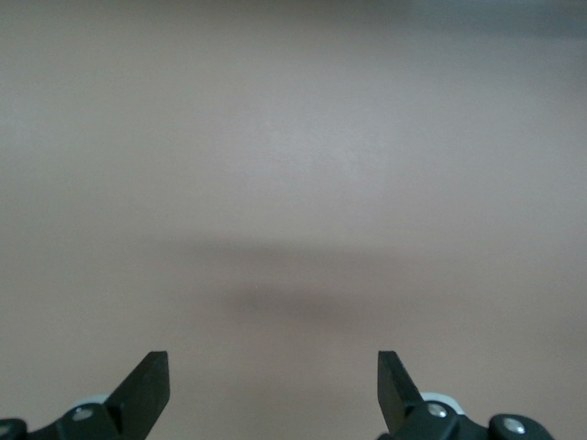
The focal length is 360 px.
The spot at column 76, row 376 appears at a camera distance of 55.9 centimetres.
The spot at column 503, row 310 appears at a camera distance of 53.1 centimetres.
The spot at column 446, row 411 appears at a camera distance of 10.2 centimetres.
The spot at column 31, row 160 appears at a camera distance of 52.6 centimetres.
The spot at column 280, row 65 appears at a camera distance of 50.2 centimetres.
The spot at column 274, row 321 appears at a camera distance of 54.2 centimetres.
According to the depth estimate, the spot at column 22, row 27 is 50.6 centimetres from the camera.
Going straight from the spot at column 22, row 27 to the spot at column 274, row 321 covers 56.0 centimetres.
